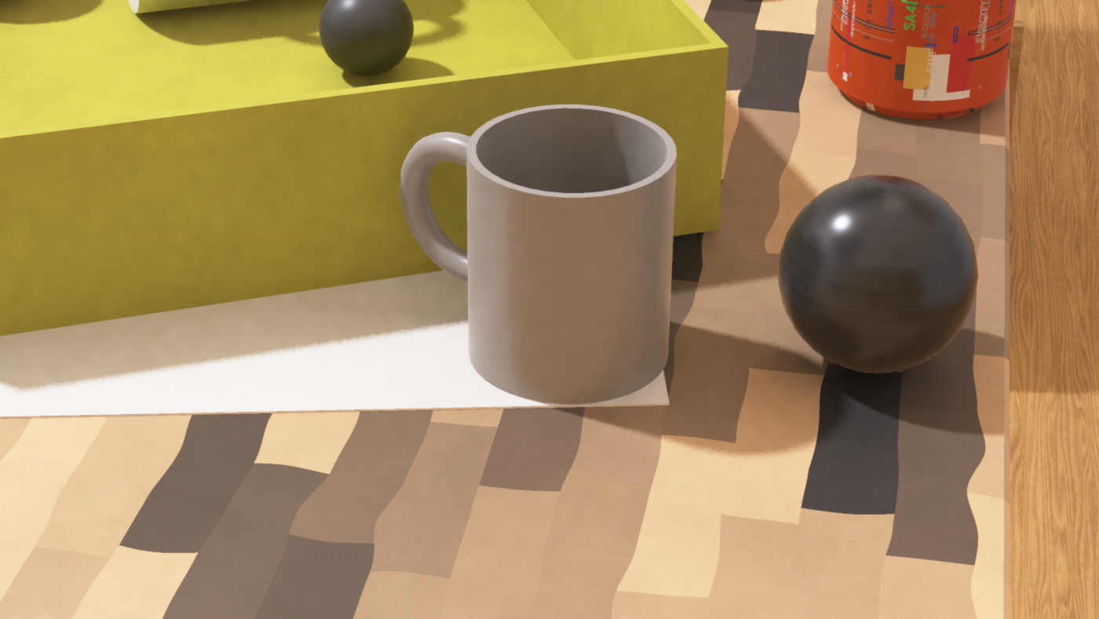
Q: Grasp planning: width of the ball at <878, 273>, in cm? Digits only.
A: 6.5
